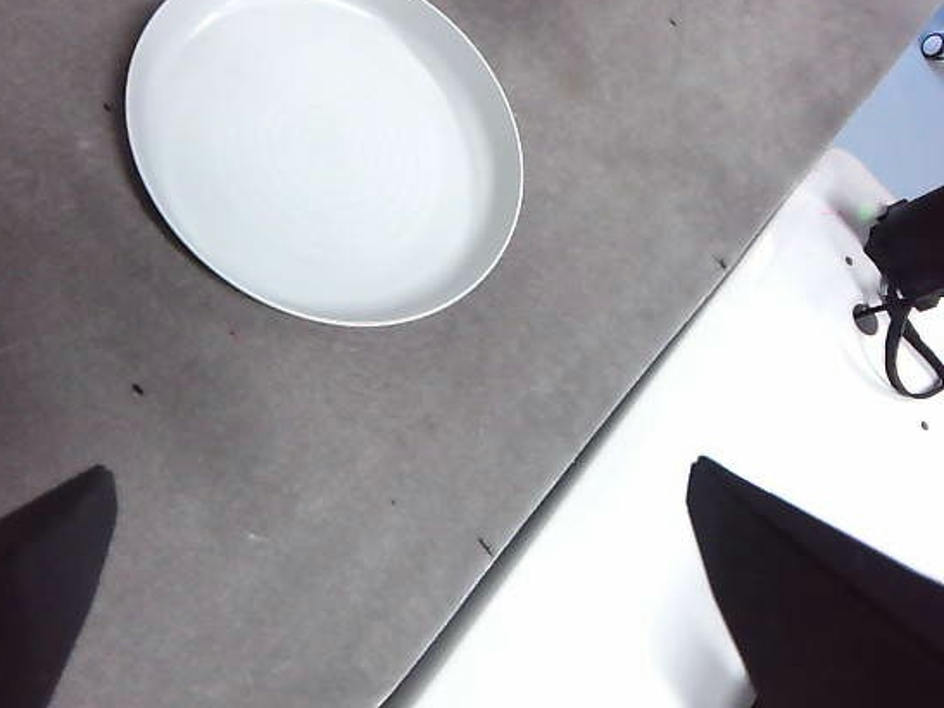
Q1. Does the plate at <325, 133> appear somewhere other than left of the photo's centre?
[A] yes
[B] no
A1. [B] no

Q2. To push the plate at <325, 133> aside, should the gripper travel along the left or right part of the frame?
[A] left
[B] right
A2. [A] left

